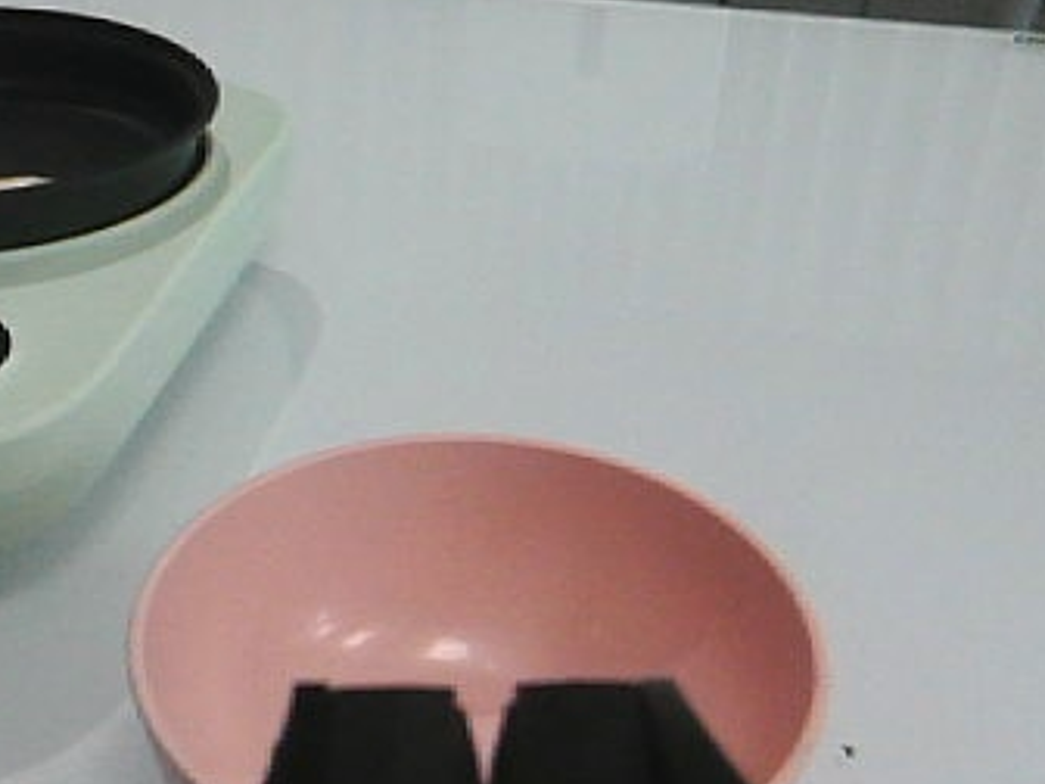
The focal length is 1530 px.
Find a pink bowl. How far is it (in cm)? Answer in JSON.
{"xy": [483, 567], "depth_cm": 37.0}
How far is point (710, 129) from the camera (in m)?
0.71
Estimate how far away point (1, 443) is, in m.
0.35
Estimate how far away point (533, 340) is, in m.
0.53
